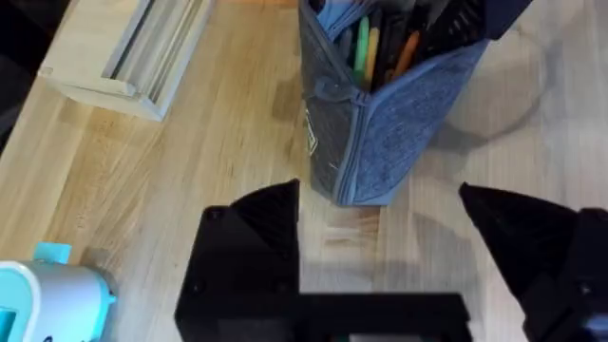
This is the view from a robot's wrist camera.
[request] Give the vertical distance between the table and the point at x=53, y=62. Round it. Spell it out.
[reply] five centimetres
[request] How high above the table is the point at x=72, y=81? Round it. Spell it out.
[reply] six centimetres
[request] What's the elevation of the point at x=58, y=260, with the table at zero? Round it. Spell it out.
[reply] six centimetres
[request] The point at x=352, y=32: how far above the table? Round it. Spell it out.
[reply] three centimetres
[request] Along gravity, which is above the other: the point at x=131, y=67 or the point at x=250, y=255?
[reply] the point at x=250, y=255
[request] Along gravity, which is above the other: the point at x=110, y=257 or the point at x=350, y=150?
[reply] the point at x=350, y=150
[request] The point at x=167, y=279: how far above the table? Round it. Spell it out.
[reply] zero centimetres
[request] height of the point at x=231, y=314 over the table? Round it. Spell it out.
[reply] twenty-four centimetres
